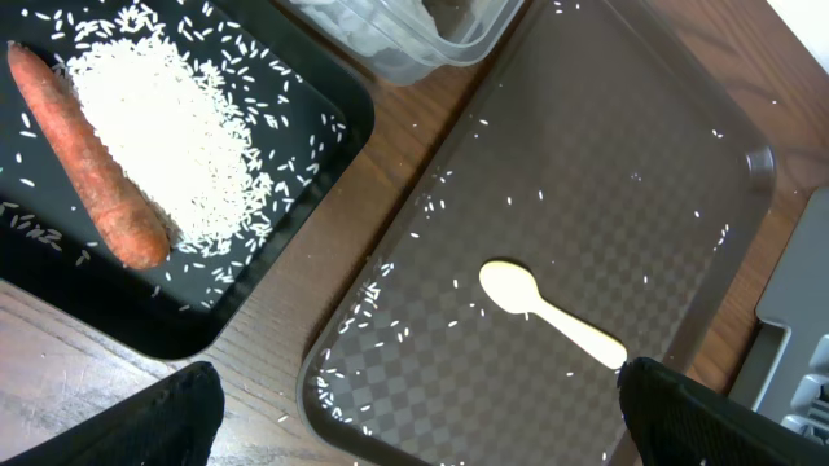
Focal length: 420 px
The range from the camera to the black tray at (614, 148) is 34.9 centimetres.
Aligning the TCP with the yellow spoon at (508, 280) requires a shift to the right.
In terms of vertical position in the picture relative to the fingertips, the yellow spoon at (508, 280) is further up.
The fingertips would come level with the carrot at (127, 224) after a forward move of 12.8 centimetres.
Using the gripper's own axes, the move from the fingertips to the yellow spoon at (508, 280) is 6.9 centimetres to the right, 10.1 centimetres down and 20.2 centimetres forward.
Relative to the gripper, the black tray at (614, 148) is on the right.
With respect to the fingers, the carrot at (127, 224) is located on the left.
